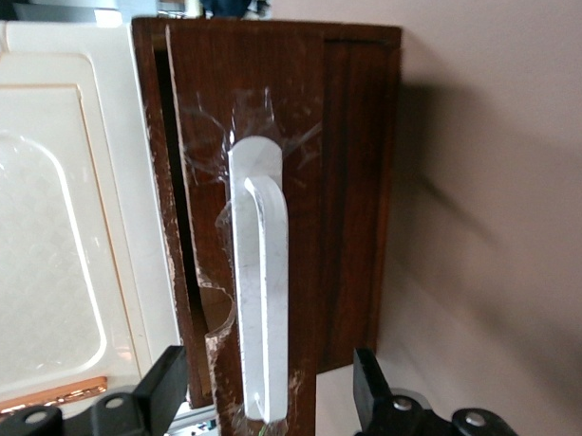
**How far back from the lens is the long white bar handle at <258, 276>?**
About 0.214 meters.

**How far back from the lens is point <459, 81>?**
About 0.257 meters.

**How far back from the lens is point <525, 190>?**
About 0.221 meters.

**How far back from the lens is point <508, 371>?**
About 0.253 meters.

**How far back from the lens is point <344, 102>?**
About 0.307 meters.

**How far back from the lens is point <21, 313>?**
About 0.292 meters.

